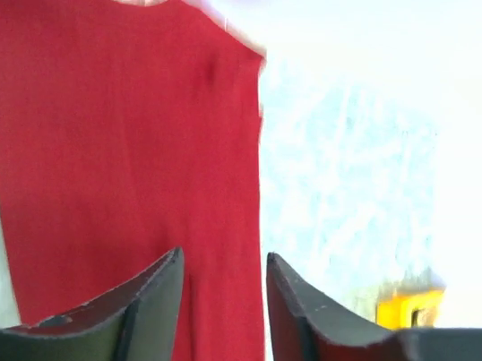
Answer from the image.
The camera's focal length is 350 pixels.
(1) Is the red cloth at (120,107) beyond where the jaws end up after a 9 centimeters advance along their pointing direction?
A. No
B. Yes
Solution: B. Yes
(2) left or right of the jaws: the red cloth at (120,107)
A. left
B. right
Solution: A. left
